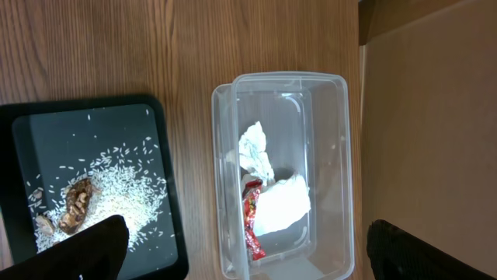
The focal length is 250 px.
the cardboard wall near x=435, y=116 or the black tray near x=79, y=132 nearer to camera The black tray is in front.
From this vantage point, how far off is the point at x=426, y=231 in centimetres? Roughly 43.4 cm.
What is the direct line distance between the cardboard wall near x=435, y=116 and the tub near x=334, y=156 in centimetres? Approximately 19.5 cm.
